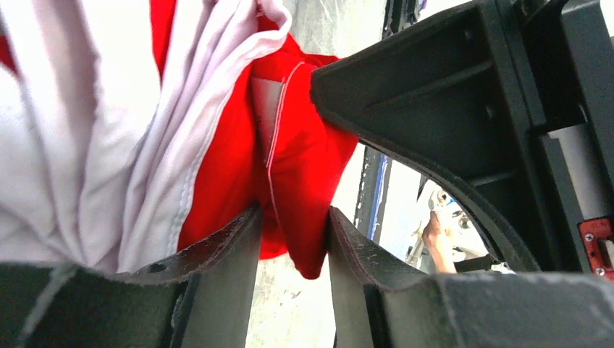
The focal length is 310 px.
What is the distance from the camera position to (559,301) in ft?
0.10

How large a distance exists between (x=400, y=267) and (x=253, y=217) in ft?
0.21

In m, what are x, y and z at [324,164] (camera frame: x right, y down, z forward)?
(0.008, -0.005, 0.133)

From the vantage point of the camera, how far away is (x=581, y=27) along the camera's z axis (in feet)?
0.29

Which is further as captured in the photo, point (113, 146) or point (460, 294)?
point (113, 146)

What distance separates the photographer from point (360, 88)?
0.424 feet

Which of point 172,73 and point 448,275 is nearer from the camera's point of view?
point 448,275

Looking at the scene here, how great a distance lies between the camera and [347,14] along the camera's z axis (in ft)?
0.73

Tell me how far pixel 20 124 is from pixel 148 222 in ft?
0.14

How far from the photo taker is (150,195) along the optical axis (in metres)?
0.10

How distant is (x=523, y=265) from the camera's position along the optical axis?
0.10 m

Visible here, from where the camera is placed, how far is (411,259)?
87.3cm

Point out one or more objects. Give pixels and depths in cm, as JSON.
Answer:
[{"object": "fabric", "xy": [303, 167], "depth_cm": 12.6}]

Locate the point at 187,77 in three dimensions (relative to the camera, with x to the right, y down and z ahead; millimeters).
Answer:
(-40, -33, 105)

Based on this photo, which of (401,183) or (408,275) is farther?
(401,183)

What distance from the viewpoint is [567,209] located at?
0.10m

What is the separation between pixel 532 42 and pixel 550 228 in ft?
0.20

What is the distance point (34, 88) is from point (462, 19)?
0.13 m
